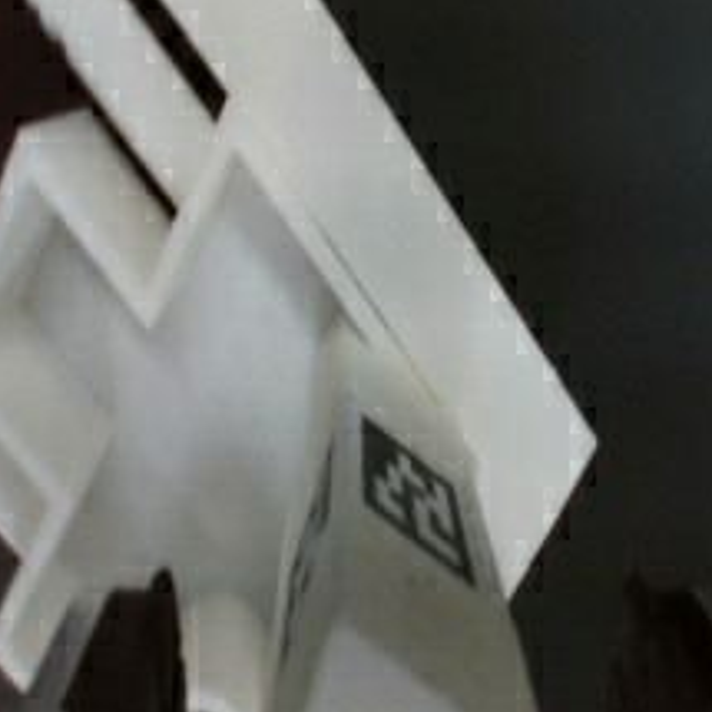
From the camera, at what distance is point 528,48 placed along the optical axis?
0.134 metres

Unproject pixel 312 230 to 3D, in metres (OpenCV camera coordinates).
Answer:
(-0.009, -0.015, 0.114)

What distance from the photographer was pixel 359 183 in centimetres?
11.1

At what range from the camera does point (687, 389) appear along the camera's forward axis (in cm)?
15.1

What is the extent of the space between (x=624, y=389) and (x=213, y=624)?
0.126 metres

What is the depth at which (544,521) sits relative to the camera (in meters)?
0.127

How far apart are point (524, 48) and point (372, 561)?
9.6 cm

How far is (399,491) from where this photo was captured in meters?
0.087

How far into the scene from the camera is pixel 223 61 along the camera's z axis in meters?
0.107

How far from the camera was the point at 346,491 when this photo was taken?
0.079 metres

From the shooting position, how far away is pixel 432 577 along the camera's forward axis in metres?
0.076

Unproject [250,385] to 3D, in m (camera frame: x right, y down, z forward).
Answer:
(-0.030, 0.005, 0.148)

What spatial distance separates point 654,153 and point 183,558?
0.147m

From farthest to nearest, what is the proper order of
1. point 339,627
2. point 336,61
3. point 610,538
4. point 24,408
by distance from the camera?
point 610,538, point 24,408, point 336,61, point 339,627

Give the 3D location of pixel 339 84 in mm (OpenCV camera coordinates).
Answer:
(-3, -31, 107)

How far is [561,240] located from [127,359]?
12.1 centimetres

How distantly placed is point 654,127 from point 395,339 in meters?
0.079

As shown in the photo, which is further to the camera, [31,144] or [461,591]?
[31,144]

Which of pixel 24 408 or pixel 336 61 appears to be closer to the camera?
pixel 336 61

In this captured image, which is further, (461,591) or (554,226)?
(554,226)

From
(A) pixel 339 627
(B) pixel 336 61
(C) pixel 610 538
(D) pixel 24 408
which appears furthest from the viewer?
(C) pixel 610 538

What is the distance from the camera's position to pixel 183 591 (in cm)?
16.0

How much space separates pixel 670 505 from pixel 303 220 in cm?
12.3
